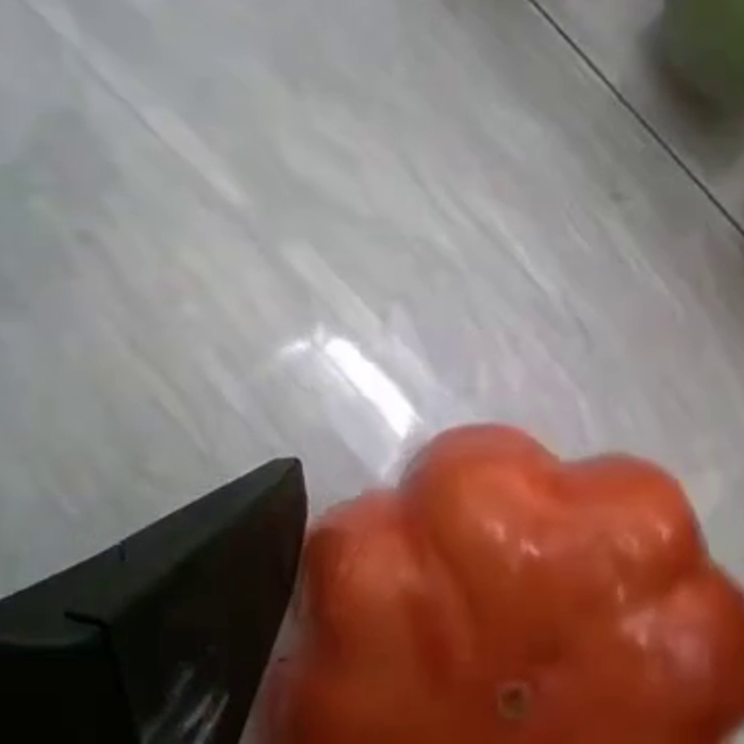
Starting from the current fingertip position, how should the arm move in the gripper frame to reach the red tomato @ (527, 616)?
Left: 0.2 centimeters / down: 0.8 centimeters / back: 2.0 centimeters.
